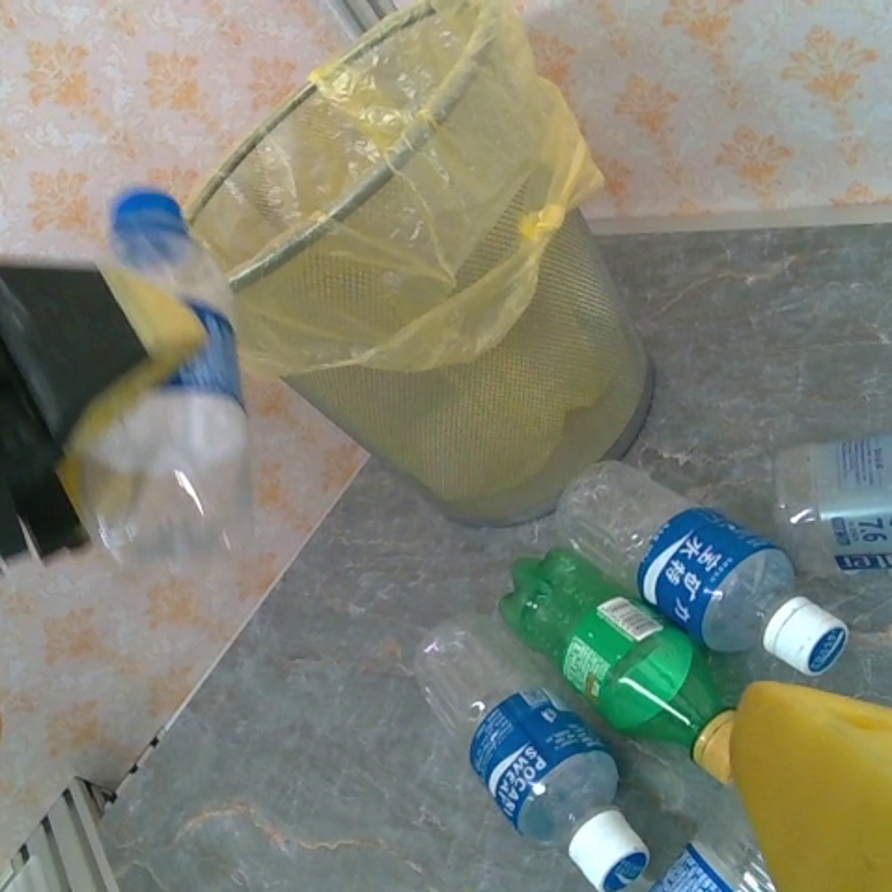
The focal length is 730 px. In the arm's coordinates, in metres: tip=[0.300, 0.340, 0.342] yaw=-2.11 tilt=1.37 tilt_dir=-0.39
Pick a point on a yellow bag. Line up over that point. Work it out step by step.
Yellow bag: pixel (433, 280)
Going straight down, the gripper lands: below the picture
Error right in the picture ≈ -0.025 m
Error up in the picture ≈ 0.280 m
Picture right, in the arm's axes = (cos(yaw), sin(yaw)) = (cos(-2.11), sin(-2.11)) = (-0.513, -0.858)
Picture up, in the arm's axes = (-sin(yaw), cos(yaw)) = (0.858, -0.513)
Move = error right × picture right + error up × picture up = -0.025 × (-0.513, -0.858) + 0.280 × (0.858, -0.513) = (0.253, -0.122) m
Goal = tip + move = (0.300, 0.340) + (0.253, -0.122) = (0.553, 0.218) m
Length of the move = √(0.253² + (-0.122)²) = 0.281 m
Lined up before moving (within 0.02 m)? 0.281 ≥ 0.02, so no
